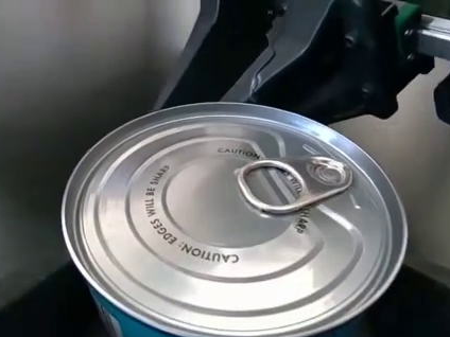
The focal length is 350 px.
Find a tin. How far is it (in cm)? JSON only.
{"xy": [232, 286], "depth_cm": 6.9}
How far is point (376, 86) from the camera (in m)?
0.10
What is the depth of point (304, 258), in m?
0.07
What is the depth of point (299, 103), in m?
0.12
